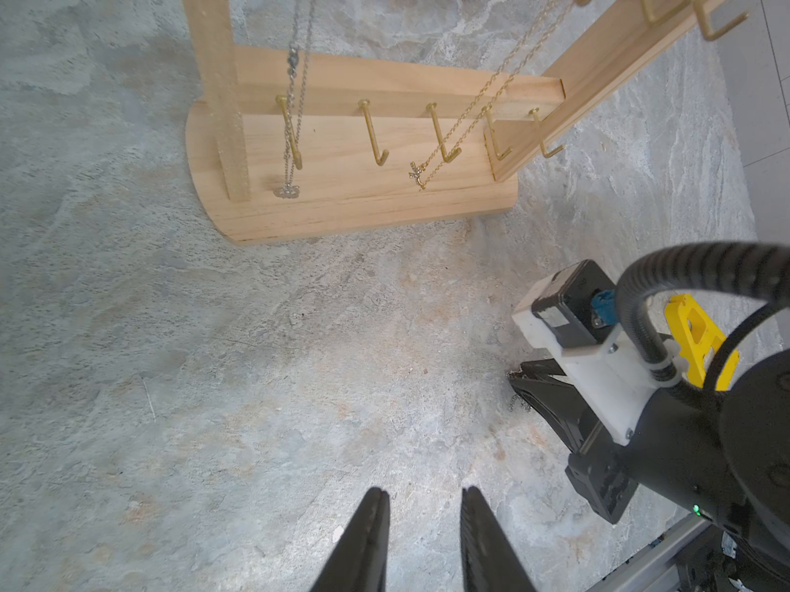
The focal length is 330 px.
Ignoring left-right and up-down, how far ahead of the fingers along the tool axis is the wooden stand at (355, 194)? 183 millimetres.
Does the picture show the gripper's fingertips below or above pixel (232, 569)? Above.
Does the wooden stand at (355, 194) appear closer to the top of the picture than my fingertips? Yes.
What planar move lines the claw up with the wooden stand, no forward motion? Left: 50 millimetres / up: 51 millimetres.
